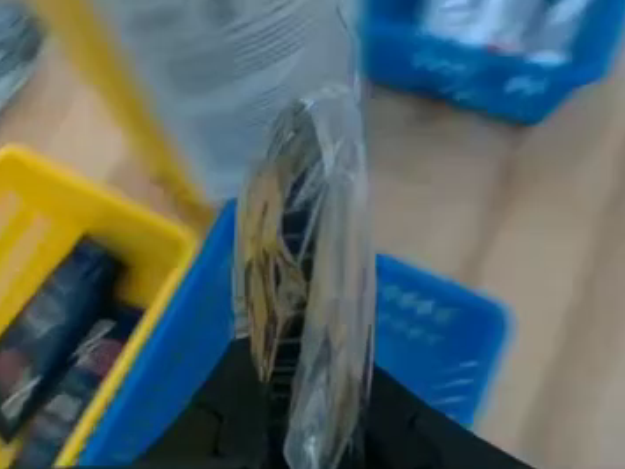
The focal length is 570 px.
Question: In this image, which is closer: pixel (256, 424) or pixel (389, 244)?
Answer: pixel (256, 424)

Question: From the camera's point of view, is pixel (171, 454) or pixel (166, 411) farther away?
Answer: pixel (166, 411)

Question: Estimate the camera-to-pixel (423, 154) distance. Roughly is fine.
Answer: around 0.29 m

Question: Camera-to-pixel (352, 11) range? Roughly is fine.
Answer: around 0.18 m

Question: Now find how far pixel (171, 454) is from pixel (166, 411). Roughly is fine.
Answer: around 0.18 m

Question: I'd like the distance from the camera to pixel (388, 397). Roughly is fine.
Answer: around 0.08 m

